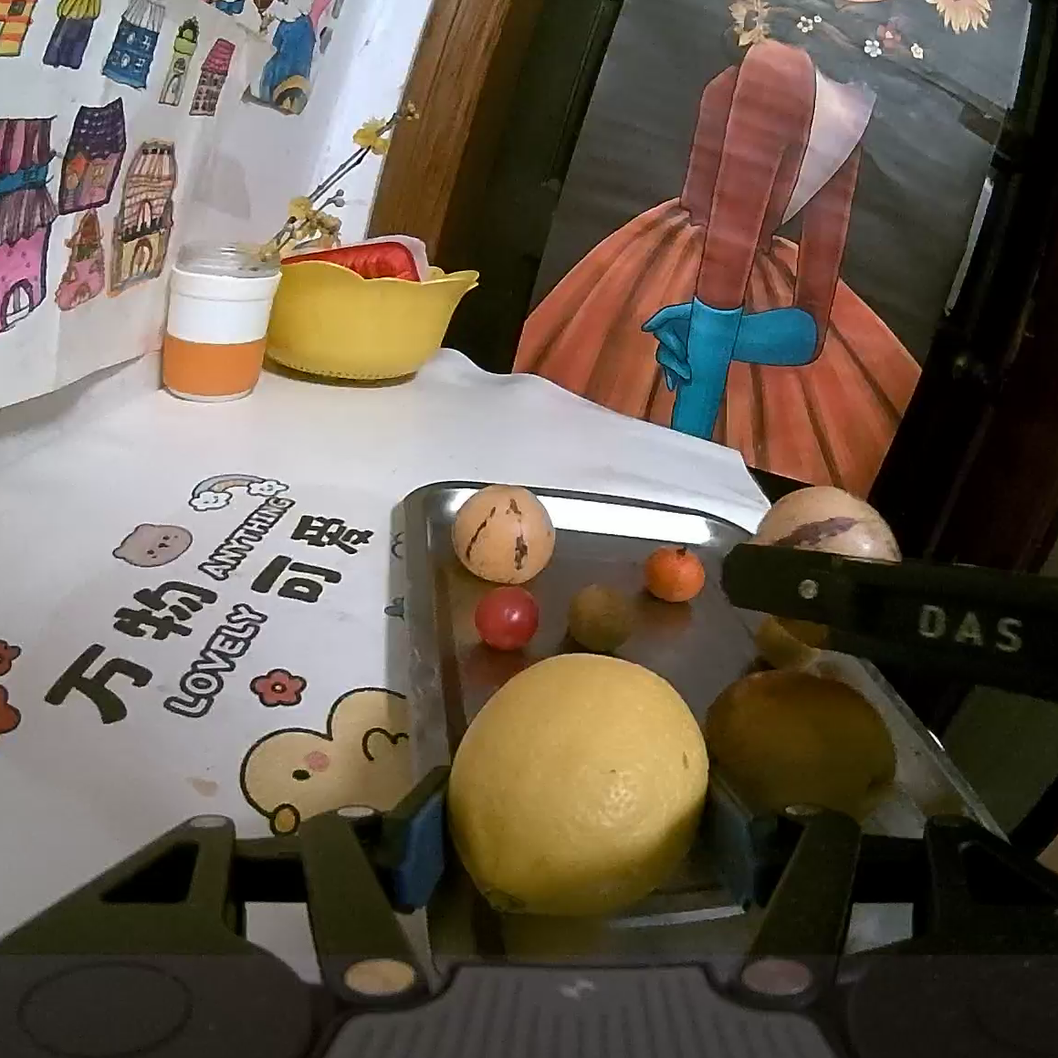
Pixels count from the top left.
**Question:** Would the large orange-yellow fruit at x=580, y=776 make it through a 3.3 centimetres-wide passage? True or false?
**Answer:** False.

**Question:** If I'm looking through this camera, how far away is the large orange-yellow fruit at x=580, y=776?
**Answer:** 11.9 centimetres.

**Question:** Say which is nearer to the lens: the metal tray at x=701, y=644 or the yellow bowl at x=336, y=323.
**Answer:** The metal tray.

